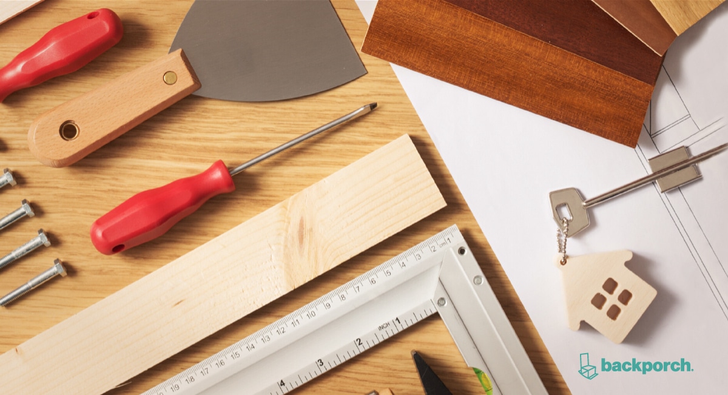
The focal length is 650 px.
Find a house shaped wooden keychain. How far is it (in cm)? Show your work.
Position in the image: (604, 292)
Edges: (557, 255), (637, 319)
Span in pixels = √((637 - 557)² + (319 - 255)²) = 102 px
Real span ≈ 6.0 cm
Depth = focal length × real span / span in pixels = 650 × 6.0 / 102 = 38.2 cm
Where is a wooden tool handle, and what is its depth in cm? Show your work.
Position in the image: (110, 111)
Edges: (30, 151), (190, 67)
Span in pixels = √((190 - 30)² + (151 - 67)²) = 181 px
Real span ≈ 10.3 cm
Depth = focal length × real span / span in pixels = 650 × 10.3 / 181 = 37.0 cm
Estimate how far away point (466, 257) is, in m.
0.377
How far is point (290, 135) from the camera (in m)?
0.389
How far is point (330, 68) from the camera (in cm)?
38.6
